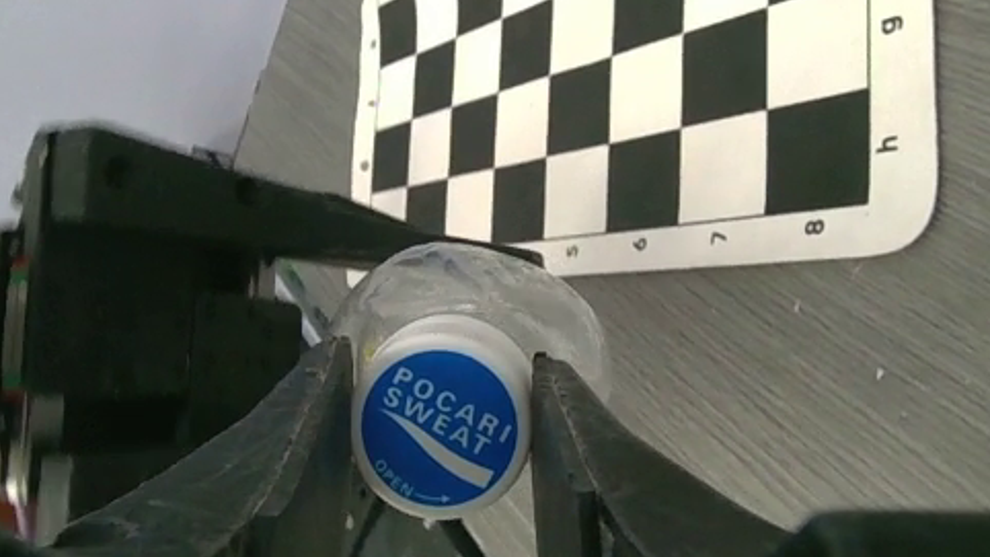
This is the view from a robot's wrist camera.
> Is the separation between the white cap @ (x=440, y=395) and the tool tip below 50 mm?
yes
